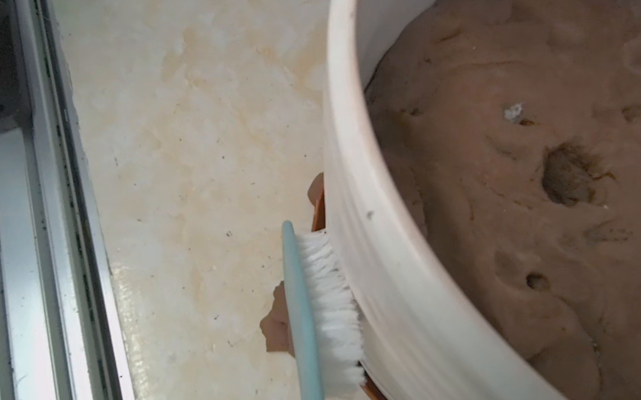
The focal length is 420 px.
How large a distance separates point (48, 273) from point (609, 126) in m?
0.29

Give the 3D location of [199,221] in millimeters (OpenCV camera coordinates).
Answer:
(-77, 13, 267)

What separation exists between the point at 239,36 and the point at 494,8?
0.690 feet

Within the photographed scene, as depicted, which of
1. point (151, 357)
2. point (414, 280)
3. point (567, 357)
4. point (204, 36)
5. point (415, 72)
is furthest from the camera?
point (204, 36)

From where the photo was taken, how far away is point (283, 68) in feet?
1.01

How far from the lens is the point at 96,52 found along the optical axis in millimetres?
317

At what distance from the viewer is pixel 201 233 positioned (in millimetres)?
264

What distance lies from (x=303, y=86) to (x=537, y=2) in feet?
0.56

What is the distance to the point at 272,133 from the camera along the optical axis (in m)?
0.29

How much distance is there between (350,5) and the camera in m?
0.10

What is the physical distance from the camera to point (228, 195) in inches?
10.73

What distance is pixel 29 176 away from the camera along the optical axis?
28.0cm

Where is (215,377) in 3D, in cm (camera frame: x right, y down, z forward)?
(-5.8, 9.1, 23.3)

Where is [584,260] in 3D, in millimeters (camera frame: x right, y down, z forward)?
(79, 17, 127)

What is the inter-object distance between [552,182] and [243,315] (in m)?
0.17

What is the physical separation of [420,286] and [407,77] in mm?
97

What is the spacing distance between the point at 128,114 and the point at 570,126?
0.27 m

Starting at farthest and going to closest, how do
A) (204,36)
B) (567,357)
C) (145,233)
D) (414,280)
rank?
(204,36) > (145,233) > (567,357) > (414,280)

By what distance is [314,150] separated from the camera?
283 millimetres

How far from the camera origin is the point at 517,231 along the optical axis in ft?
0.42

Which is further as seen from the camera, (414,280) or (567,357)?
(567,357)

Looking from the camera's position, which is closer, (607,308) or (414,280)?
(414,280)

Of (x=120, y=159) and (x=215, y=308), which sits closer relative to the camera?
(x=215, y=308)
